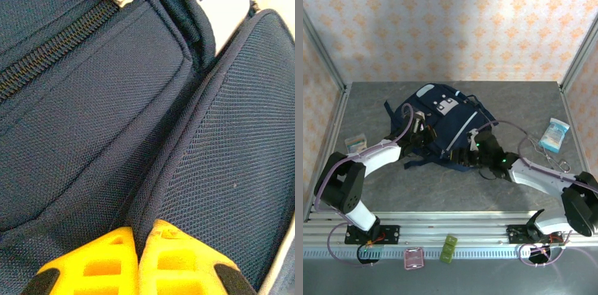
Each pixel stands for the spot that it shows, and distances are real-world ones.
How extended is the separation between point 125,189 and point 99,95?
4.6 cm

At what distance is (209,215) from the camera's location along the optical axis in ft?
0.369

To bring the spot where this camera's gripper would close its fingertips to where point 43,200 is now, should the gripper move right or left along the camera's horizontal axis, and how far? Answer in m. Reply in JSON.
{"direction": "left", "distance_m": 0.040}

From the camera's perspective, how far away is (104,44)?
0.116m

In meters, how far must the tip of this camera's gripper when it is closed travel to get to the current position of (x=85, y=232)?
0.028

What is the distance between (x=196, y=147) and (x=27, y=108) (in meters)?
0.074

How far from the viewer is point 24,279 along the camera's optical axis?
8.9cm

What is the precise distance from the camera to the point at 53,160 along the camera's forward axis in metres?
0.098

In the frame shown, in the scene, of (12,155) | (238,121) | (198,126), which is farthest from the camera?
(238,121)

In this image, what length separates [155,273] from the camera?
0.059 metres

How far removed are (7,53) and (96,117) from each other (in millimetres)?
44

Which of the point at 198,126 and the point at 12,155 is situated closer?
the point at 12,155

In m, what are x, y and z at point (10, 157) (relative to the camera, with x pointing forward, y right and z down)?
(0.091, -0.053, 0.004)

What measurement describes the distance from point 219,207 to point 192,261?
0.170 ft

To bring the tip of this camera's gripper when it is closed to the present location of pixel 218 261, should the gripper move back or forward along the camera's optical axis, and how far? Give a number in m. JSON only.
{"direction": "back", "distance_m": 0.029}

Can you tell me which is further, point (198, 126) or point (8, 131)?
point (198, 126)

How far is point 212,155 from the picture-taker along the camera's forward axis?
11.8 centimetres

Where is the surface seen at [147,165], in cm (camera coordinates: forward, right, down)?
(12.4, 0.0, 0.9)

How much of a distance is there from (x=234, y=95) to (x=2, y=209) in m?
0.122

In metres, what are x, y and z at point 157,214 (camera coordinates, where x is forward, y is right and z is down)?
(0.094, 0.004, 0.026)

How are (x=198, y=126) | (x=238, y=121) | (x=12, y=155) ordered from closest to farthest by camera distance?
(x=12, y=155) < (x=198, y=126) < (x=238, y=121)

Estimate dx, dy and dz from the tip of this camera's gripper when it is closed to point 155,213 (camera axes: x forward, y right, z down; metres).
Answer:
(-0.001, 0.005, -0.010)

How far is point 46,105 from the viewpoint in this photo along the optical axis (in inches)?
3.92

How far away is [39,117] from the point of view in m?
0.098

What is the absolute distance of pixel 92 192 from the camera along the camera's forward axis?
10.5 cm

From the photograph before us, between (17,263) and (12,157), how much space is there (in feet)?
0.132

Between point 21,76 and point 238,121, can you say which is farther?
point 238,121
